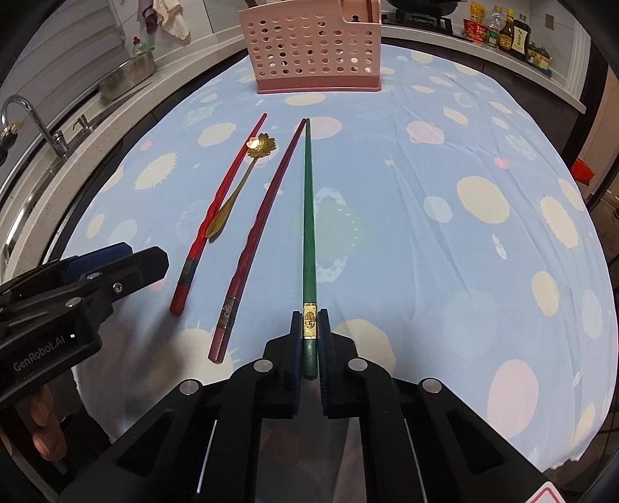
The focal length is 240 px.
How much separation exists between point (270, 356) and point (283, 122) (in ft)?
0.78

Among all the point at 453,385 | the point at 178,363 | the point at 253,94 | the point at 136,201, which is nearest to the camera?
the point at 453,385

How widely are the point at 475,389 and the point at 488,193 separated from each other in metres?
0.15

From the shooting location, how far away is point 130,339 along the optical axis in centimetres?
12.9

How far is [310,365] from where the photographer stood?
11.0 centimetres

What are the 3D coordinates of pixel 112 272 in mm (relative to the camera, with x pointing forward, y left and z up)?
(81, 91, -5)

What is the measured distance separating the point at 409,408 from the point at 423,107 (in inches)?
12.14

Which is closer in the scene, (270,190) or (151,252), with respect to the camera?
(151,252)

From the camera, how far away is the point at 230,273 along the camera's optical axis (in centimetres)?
14.6

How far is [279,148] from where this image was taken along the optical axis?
205 millimetres

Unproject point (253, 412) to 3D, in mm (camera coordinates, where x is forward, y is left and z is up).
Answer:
(56, 16, -43)

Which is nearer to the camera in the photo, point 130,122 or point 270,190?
point 270,190

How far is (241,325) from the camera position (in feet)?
0.42

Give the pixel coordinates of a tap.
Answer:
(42,126)

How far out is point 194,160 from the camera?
21.9cm

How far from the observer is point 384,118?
0.709 ft

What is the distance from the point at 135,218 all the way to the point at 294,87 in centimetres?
26.7

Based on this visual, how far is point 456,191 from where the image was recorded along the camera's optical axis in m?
0.16
